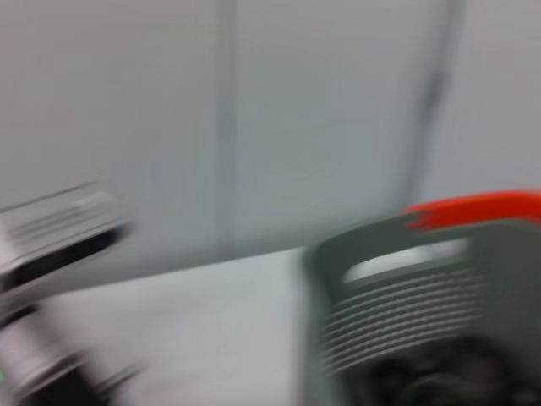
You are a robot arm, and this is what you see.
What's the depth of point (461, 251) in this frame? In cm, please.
46.7
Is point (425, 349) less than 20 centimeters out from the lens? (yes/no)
no
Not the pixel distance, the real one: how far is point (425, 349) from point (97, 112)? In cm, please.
41.0
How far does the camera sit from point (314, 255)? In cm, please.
39.0
